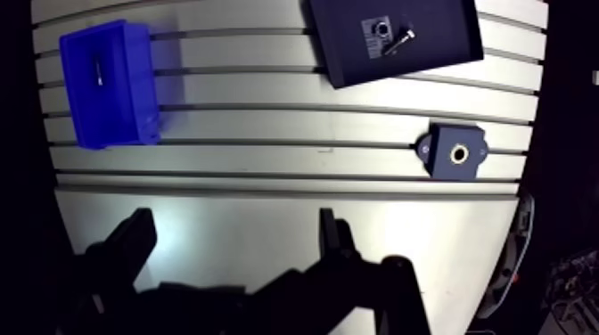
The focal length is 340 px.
Prompt: Can you tell how far the surface at (539, 51) is from the camera? [millimetres]
Response: 394

Prompt: Can you tell how far the surface at (535, 143) is from the camera? [millimetres]
Response: 1400

Prompt: Can you tell how far the surface at (283, 106) is from the camera? [millimetres]
Response: 449

Prompt: Can you tell how far the surface at (170, 79) is from the camera? [millimetres]
Response: 426

Prompt: Can you tell how far the surface at (388, 148) is from the camera? [millimetres]
Response: 468

Prompt: Can you tell how far the surface at (441, 162) is from the camera? [millimetres]
Response: 447

